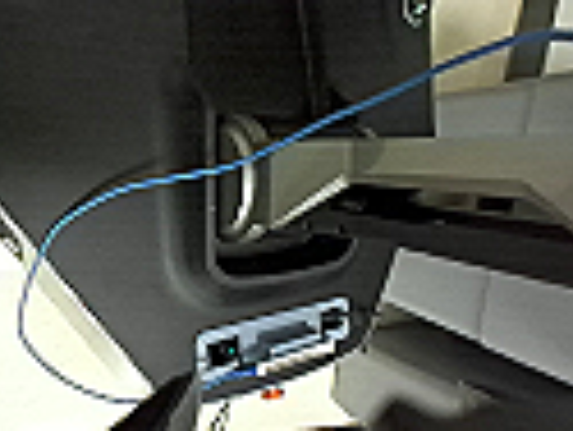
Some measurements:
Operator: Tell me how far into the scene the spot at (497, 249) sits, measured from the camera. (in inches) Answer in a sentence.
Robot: The depth of the spot at (497, 249) is 9.7 in.
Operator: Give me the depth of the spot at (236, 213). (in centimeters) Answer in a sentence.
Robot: The spot at (236, 213) lies at roughly 37.8 cm from the camera.
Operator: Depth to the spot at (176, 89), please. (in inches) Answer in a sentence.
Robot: From the lens, the spot at (176, 89) is about 15.8 in away.
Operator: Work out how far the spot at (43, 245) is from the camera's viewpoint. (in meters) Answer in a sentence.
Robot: In this image, the depth of the spot at (43, 245) is roughly 0.338 m.
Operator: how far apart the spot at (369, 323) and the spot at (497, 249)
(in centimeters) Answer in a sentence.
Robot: The real-world distance between the spot at (369, 323) and the spot at (497, 249) is approximately 36.2 cm.
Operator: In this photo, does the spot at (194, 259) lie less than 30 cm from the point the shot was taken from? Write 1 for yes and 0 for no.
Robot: 0
